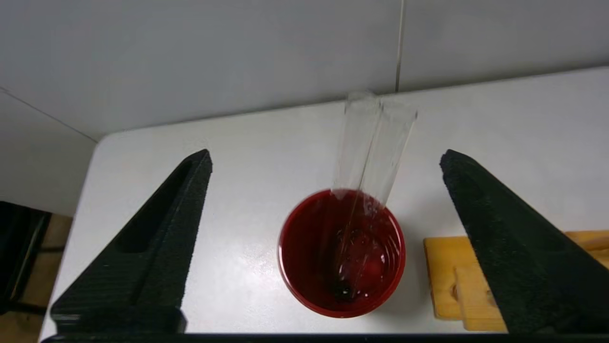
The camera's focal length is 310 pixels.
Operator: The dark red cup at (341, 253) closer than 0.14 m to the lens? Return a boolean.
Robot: False
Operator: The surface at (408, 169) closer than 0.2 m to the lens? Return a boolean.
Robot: False
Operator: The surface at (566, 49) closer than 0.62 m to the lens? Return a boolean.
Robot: True
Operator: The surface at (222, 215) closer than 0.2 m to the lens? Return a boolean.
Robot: False
